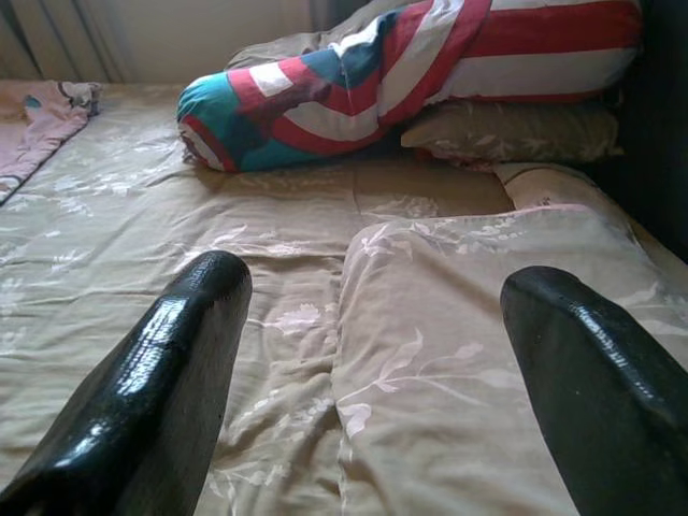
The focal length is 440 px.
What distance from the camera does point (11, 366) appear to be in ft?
1.71

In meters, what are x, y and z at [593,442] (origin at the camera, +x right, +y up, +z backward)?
(0.039, -0.030, -0.070)

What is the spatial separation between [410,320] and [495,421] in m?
0.13

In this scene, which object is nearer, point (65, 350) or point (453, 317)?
point (453, 317)

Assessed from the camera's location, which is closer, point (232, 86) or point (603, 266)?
point (603, 266)

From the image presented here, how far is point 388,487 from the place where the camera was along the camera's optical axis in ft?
1.02

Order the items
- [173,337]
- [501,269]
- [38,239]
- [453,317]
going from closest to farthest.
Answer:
[173,337] → [453,317] → [501,269] → [38,239]

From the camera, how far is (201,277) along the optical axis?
8.3 centimetres

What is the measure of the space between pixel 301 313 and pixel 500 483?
0.35m

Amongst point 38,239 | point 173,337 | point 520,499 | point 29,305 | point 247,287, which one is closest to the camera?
point 173,337

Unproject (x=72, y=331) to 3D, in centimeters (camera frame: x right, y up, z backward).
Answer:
(-36.3, -9.6, -56.8)

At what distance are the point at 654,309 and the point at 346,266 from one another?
0.35m

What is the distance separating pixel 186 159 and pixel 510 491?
2.782 feet

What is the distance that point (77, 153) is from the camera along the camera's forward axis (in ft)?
3.12

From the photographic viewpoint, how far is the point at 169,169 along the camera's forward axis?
0.90 m

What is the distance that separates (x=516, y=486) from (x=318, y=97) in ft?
2.31

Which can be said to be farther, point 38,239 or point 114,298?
point 38,239

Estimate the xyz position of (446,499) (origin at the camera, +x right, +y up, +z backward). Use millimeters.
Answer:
(67, -168, -304)

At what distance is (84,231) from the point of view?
29.21 inches

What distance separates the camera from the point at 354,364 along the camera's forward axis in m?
0.44

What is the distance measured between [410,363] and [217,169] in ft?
2.07

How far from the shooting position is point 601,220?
552mm

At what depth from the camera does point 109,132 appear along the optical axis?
102.9cm
